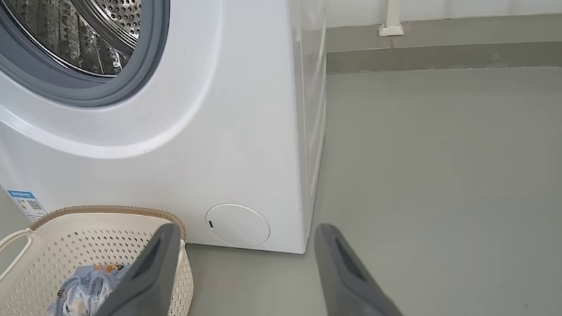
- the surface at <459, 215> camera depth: 594 mm
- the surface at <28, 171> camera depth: 522 mm
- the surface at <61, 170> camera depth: 506 mm
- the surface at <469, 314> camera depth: 459 mm
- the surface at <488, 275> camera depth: 503 mm
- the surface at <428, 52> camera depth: 1007 mm
